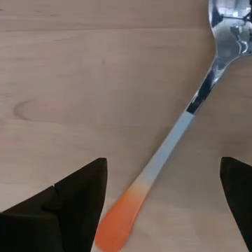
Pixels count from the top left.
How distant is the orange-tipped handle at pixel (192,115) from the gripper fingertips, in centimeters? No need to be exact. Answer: About 3 cm straight-line.
